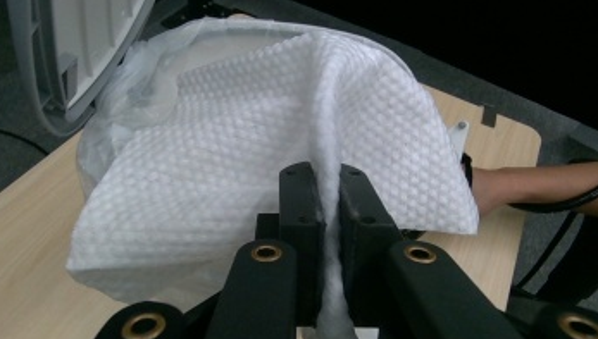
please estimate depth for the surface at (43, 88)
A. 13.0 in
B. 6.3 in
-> B
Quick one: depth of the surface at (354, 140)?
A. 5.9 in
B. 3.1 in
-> A
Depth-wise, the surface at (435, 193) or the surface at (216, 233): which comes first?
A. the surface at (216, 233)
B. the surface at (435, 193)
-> A
